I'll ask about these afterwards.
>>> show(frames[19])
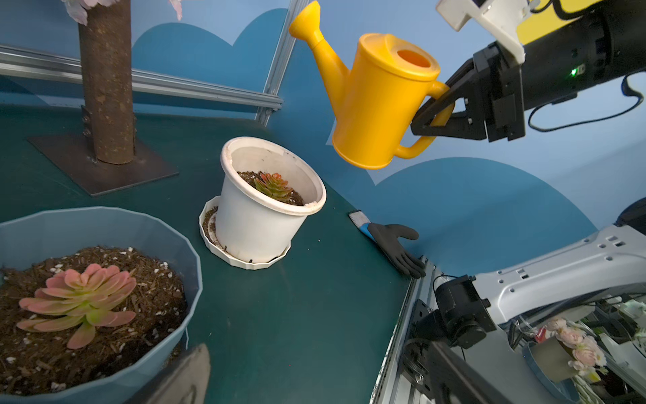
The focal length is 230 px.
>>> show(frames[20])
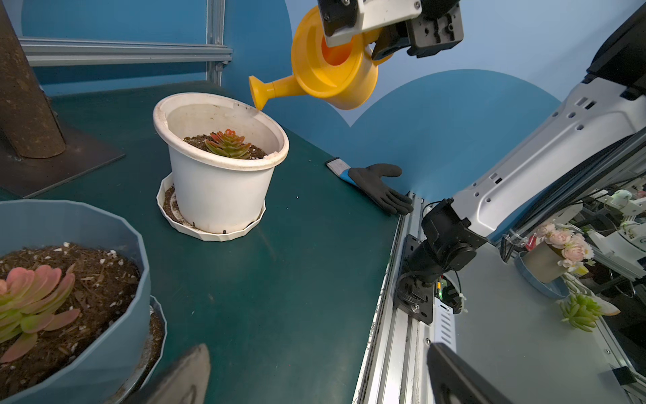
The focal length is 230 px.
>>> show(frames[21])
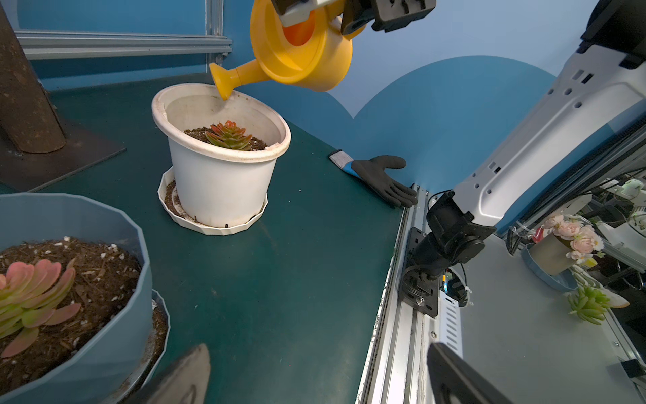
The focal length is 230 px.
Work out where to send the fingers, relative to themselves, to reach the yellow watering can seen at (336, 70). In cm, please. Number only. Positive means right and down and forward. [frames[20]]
2.1, -11.5, 25.7
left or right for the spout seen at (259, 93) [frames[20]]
left
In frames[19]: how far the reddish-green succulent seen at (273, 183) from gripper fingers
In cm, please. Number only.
28.2
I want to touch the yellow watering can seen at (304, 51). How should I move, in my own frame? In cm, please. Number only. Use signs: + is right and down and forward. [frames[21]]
-1.5, -12.9, 23.2
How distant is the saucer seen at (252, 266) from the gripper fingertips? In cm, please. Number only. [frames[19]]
28.9
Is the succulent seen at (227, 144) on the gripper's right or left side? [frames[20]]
left
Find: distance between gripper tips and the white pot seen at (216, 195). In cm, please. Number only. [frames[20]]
24.8
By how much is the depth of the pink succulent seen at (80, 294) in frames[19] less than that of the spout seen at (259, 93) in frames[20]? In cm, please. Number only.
16.3
